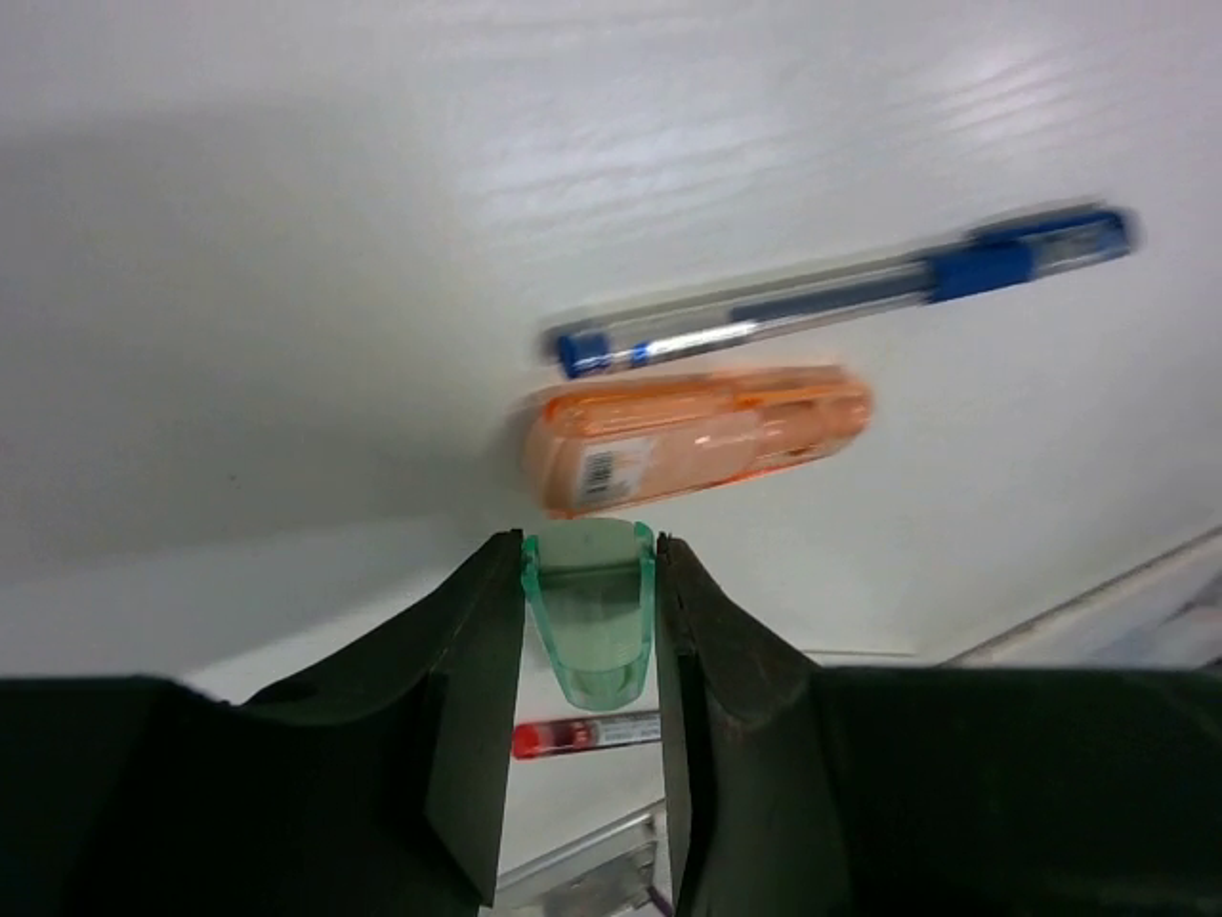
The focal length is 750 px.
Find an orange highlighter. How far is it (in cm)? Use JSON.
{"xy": [608, 444], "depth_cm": 14.4}
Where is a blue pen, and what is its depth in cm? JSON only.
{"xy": [1016, 253], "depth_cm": 16.4}
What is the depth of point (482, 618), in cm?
10.0
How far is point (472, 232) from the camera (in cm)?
11.3
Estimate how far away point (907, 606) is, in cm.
29.8
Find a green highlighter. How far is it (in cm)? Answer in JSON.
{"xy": [587, 568], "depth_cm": 13.6}
